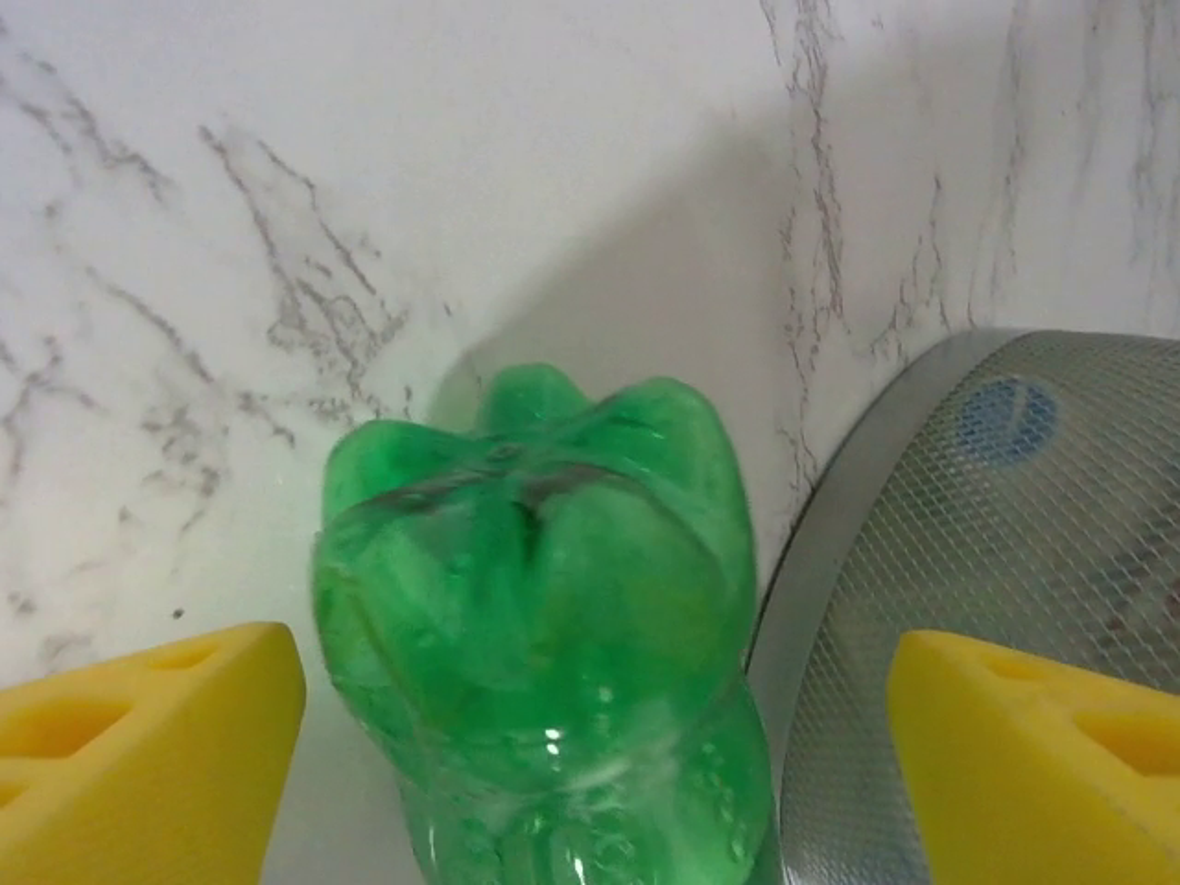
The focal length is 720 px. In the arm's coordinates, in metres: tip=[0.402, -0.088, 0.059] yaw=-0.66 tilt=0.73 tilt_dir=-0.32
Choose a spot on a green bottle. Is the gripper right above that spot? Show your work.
Green bottle: at (535, 579)
Spot straight below the gripper: (595, 664)
Error right in the picture ≈ -0.014 m
Error up in the picture ≈ 0.020 m
Picture right, in the arm's axes = (cos(yaw), sin(yaw)) = (cos(-0.66), sin(-0.66)) = (0.790, -0.613)
Picture up, in the arm's axes = (-sin(yaw), cos(yaw)) = (0.613, 0.790)
Move = error right × picture right + error up × picture up = -0.014 × (0.790, -0.613) + 0.020 × (0.613, 0.790) = (0.001, 0.024) m
Goal = tip + move = (0.402, -0.088) + (0.001, 0.024) = (0.403, -0.064) m
Length of the move = √(0.001² + 0.024²) = 0.024 m
Lined up (within 0.02 m)? 0.024 ≥ 0.02, so no
